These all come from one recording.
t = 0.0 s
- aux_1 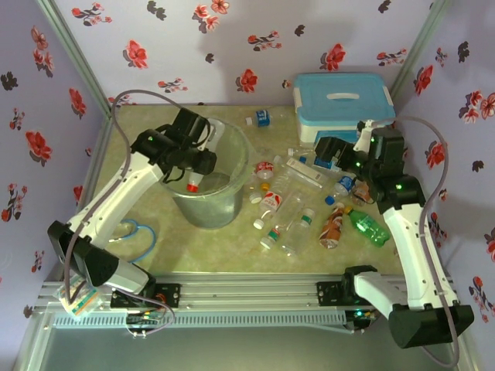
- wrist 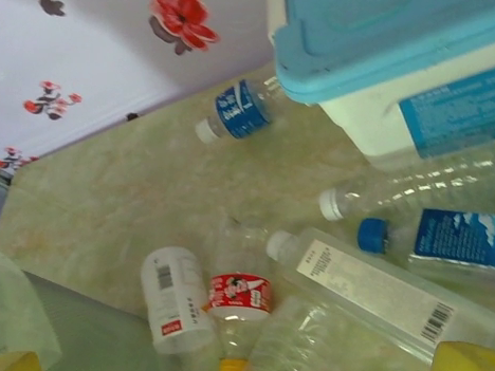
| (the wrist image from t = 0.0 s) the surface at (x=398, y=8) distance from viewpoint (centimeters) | 27.8 |
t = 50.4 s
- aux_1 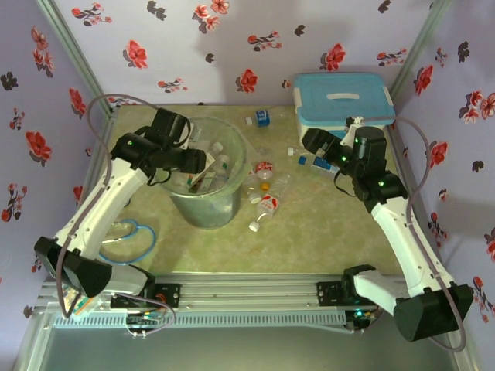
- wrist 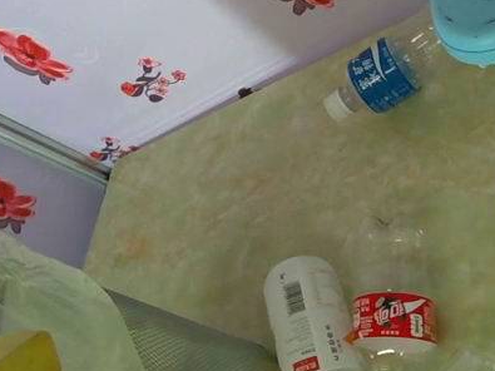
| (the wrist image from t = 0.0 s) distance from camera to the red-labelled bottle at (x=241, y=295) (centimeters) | 38.3 |
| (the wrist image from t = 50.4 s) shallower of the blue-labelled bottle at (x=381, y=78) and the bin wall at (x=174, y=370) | bin wall |
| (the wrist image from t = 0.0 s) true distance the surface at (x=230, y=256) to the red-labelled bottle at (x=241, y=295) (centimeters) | 5.0 |
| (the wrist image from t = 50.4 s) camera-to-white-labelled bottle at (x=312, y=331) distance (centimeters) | 38.2 |
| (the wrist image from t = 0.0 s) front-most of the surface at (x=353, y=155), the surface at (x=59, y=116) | surface at (x=353, y=155) |
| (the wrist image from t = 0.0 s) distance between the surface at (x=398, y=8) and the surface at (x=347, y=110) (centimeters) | 7.8 |
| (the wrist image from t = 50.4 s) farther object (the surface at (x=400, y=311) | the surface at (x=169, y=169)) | surface at (x=169, y=169) |
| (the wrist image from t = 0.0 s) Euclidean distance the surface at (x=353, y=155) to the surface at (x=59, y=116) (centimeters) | 54.5 |
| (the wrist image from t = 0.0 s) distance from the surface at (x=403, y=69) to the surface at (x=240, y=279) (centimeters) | 22.9 |
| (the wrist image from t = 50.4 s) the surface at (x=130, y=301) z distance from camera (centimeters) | 37.1 |
